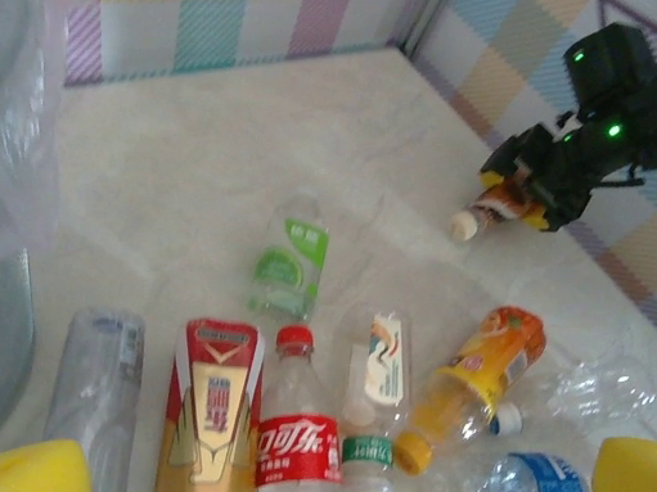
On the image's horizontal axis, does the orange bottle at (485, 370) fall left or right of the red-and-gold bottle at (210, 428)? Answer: right
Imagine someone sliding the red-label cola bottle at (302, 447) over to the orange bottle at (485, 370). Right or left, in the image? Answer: right
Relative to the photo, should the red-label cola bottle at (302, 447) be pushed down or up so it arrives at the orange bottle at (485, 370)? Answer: up
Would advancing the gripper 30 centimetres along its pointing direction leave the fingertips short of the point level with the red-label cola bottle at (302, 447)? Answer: no
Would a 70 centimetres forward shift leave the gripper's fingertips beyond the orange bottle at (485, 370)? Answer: yes
